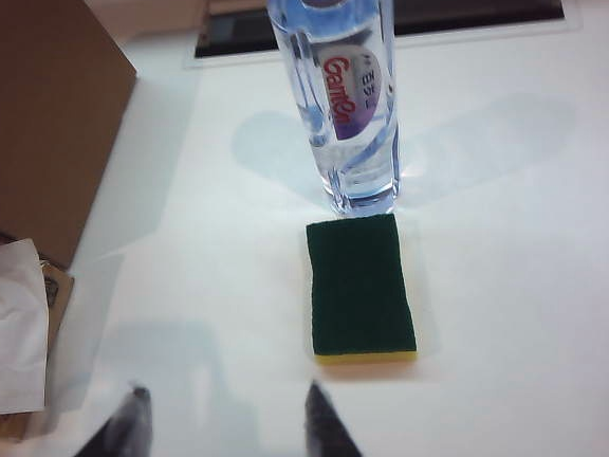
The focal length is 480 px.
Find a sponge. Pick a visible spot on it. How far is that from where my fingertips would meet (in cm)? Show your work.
Where the fingertips would meet: at (231, 388), depth ≈ 9.6 cm
Sponge: at (360, 286), depth ≈ 34.4 cm
Forward = object depth - fingertip depth = 34.4 - 9.6 = 24.8 cm
Right of the fingertips ≈ 6.9 cm
Down from the fingertips ≈ 2.3 cm
Straight-line distance = √(forward² + right² + down²) = √(24.8² + 6.9² + 2.3²) = 25.8 cm
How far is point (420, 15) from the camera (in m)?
0.488
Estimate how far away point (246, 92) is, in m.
0.497
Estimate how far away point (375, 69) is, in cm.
24.9
